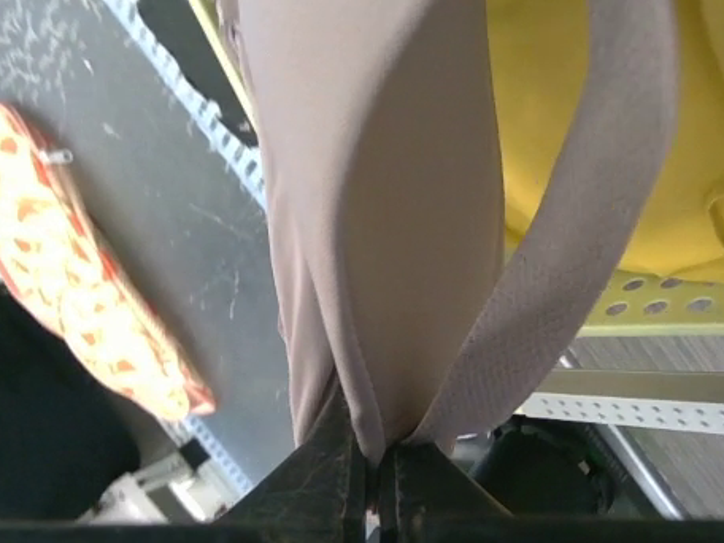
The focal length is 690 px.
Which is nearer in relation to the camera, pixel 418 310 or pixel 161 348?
pixel 418 310

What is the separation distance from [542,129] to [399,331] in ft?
0.381

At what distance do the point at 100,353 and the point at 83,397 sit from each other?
1.200 ft

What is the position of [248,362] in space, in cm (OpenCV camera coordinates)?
(-9.0, 7.3, 54.7)

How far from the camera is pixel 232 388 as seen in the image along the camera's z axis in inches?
23.42

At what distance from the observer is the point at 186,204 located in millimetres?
483

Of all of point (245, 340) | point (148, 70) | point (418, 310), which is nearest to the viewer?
point (418, 310)

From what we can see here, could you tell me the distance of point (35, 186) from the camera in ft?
1.885

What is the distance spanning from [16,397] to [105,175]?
513 mm

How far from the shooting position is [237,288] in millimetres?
497

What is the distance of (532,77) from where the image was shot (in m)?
0.197

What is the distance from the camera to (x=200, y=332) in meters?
0.579

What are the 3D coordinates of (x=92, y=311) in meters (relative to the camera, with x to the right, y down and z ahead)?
(-0.237, 0.037, 0.614)

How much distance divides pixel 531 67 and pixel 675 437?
0.191 metres

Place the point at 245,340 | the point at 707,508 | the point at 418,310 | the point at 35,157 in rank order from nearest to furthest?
the point at 418,310
the point at 707,508
the point at 245,340
the point at 35,157

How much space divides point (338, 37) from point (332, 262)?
3.1 cm

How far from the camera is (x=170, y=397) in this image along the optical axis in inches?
25.13

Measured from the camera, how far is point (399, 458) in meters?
0.098

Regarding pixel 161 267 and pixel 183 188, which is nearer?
pixel 183 188

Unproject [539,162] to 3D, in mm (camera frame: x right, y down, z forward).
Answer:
(55, -33, 214)

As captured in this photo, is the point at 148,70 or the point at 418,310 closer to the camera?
the point at 418,310

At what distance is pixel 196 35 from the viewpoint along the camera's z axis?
0.381 metres

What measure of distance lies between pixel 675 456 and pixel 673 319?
0.120 meters
